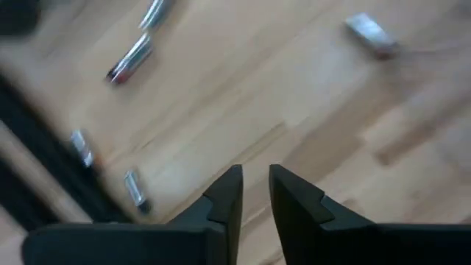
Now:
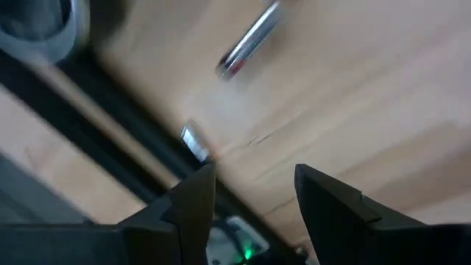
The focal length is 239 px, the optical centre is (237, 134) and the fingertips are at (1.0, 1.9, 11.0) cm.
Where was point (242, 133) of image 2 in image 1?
[126, 140]
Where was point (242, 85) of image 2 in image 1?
[126, 94]
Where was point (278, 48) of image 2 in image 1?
[153, 67]
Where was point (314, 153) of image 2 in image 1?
[186, 159]
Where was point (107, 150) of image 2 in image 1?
out of view
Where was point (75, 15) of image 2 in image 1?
out of view
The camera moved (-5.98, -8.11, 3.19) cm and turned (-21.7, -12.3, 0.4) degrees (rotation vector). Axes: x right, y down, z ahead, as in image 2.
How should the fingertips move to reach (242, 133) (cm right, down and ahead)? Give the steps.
Match in image 1: (126, 140)
Lens distortion: small
Corrected for the turn = (126, 140) rotated by (21.7, 12.3, -0.4) degrees = (179, 49)
Shift in y = 49 - 133 = -84 px
Pixels from centre = 49 - 134 = -85 px
Depth = (focal length * move down - pixels from centre * move ahead) / shift = (239 * (-8.11) - (-85) * 3.19) / (-84) = (-1938.29 - (-271.15)) / (-84) = -1667.14 / (-84) = 19.8 cm
Right of the camera = (x - centre x) * depth / focal length = (242 - 237) * 19.8 / 239 = 0.4 cm
Down from the camera = (y - centre y) * depth / focal length = (133 - 134) * 19.8 / 239 = -0.1 cm
Offset = (right, down, depth) - fingertips = (0.4, -0.1, 19.8) - (1.0, 1.9, 11.0) = (-0.6, -2.0, 8.8) cm
Between the fingers? no
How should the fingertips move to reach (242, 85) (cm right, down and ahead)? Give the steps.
Match in image 1: (126, 94)
Lens distortion: small
Corrected for the turn = (126, 94) rotated by (21.7, 12.3, -0.4) degrees = (172, -3)
Shift in y = -3 - 85 = -88 px
Pixels from centre = -3 - 134 = -137 px
Depth = (focal length * move down - pixels from centre * move ahead) / shift = (239 * (-8.11) - (-137) * 3.19) / (-88) = (-1938.29 - (-437.03)) / (-88) = -1501.26 / (-88) = 17.1 cm
Right of the camera = (x - centre x) * depth / focal length = (242 - 237) * 17.1 / 239 = 0.4 cm
Down from the camera = (y - centre y) * depth / focal length = (85 - 134) * 17.1 / 239 = -3.5 cm
Offset = (right, down, depth) - fingertips = (0.4, -3.5, 17.1) - (1.0, 1.9, 11.0) = (-0.6, -5.4, 6.1) cm
Between the fingers? no
